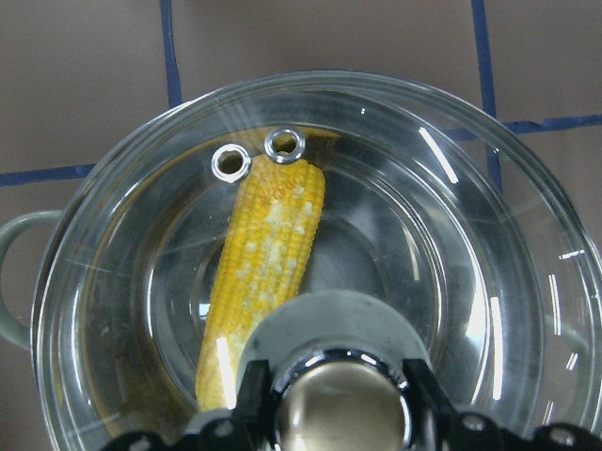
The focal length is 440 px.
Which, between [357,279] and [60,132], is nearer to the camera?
[357,279]

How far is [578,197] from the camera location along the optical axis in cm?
33.7

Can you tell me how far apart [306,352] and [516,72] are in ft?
1.00

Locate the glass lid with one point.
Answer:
(451, 236)

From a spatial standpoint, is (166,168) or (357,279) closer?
(166,168)

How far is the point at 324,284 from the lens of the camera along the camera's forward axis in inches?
11.01

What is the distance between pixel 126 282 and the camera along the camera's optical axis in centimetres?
22.5

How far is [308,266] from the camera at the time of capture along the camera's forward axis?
27.6 centimetres

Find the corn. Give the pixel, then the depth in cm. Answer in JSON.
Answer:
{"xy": [264, 255], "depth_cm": 24.0}

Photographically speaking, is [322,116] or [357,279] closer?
[322,116]

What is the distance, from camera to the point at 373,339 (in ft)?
0.46

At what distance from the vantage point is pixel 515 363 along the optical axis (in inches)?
8.63

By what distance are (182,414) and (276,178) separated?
140 millimetres

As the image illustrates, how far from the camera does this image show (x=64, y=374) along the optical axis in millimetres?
191

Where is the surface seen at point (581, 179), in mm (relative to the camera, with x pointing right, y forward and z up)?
(216, 337, 36)

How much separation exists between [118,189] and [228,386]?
122 mm

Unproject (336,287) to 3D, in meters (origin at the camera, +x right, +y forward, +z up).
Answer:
(0.022, 0.283, -0.039)

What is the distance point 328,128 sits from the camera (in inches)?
8.39
